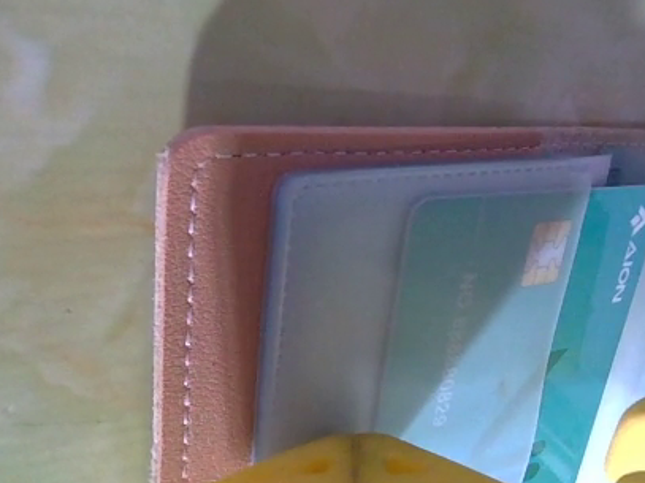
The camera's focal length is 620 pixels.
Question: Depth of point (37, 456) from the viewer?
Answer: Approximately 7.9 cm

